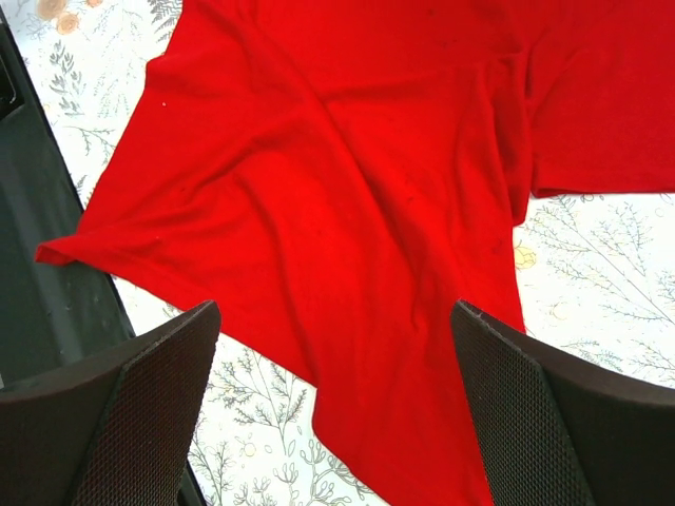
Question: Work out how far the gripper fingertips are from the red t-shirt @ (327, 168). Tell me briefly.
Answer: Around 0.205 m, I'd say.

